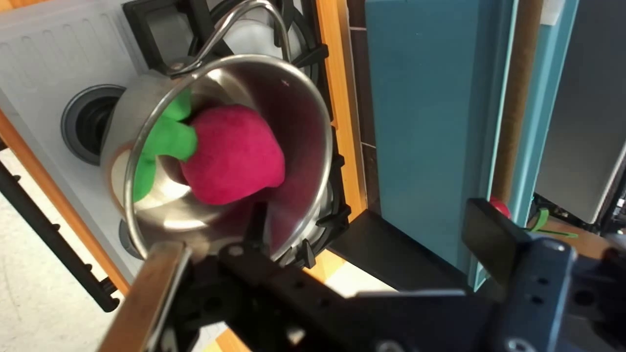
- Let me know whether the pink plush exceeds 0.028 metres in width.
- yes
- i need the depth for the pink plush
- 0.221 metres
